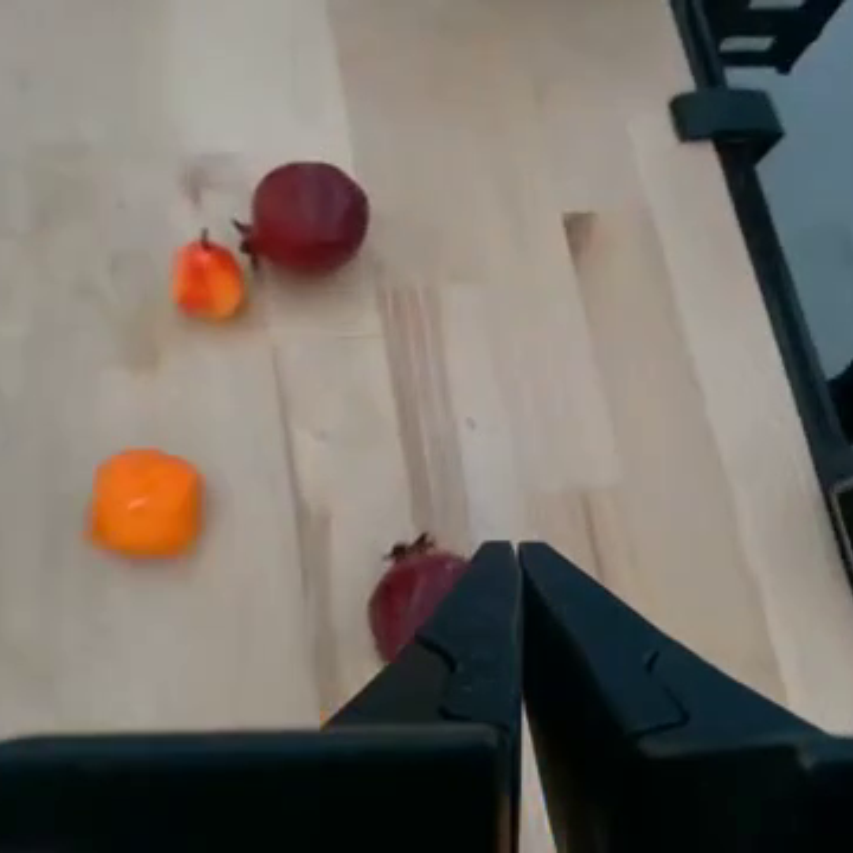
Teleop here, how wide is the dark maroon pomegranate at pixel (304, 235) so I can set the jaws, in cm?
4.6 cm
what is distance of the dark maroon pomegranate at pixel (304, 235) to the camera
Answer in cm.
30.3 cm
